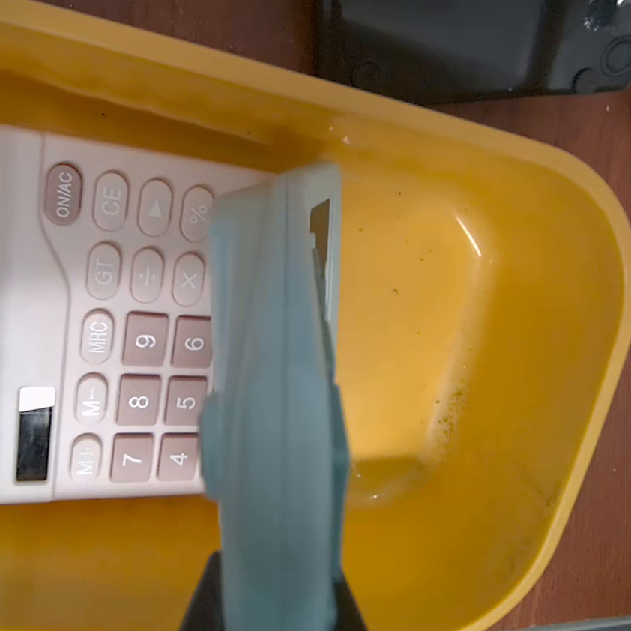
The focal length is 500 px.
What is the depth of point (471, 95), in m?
0.18
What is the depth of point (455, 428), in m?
0.23
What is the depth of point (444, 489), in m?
0.23
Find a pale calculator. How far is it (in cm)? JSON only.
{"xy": [31, 328], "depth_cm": 16.6}
